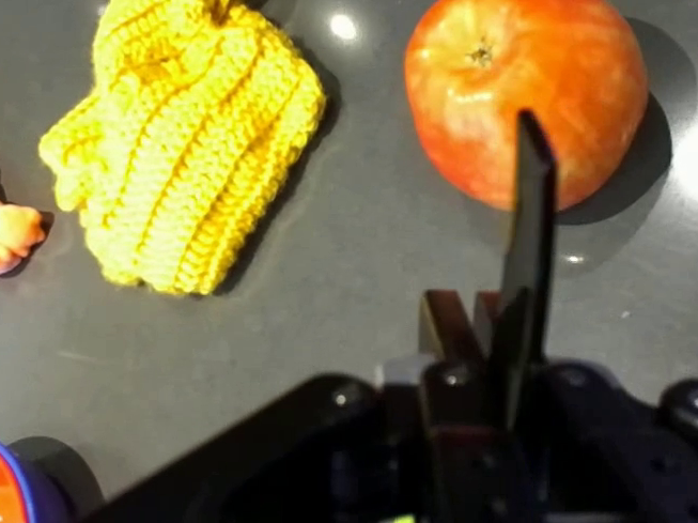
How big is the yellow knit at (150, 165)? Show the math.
Physical span ≈ 16.4 cm
Opposite edges: (95, 256), (248, 7)
Span in the image = √((248 − 95)² + (256 − 7)²) = 292 px
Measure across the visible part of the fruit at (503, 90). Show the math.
Physical span ≈ 8.7 cm
Opposite edges: (406, 90), (647, 90)
Span in the image = 647 − 406 = 241 px
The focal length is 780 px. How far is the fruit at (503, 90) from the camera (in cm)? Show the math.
Distance from the camera = focal length × physical span ÷ span in the image = 780 × 8.7 ÷ 241 = 28.2 cm
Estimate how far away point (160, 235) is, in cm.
40.3
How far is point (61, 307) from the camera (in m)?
0.481
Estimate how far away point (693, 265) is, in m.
0.297
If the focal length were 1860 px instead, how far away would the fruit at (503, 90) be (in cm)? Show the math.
Distance from the camera = focal length × physical span ÷ span in the image = 1860 × 8.7 ÷ 241 = 67.1 cm
